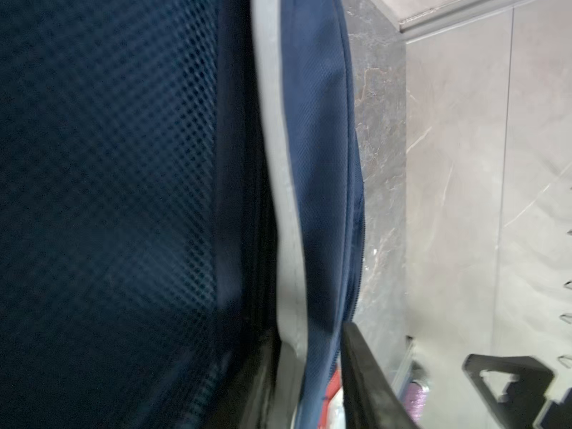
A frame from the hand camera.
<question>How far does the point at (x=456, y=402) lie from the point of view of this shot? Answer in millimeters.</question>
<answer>Its depth is about 607 millimeters.</answer>
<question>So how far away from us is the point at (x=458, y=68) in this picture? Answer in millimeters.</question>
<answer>Estimated at 476 millimeters.</answer>
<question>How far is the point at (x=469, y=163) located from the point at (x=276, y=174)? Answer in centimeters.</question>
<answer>They're about 59.4 centimeters apart.</answer>
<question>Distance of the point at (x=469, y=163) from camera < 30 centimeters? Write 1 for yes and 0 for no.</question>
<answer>0</answer>
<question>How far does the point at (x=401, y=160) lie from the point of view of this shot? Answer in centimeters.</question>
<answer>Maybe 50.3 centimeters.</answer>
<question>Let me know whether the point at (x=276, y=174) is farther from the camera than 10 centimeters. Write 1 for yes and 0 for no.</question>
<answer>0</answer>
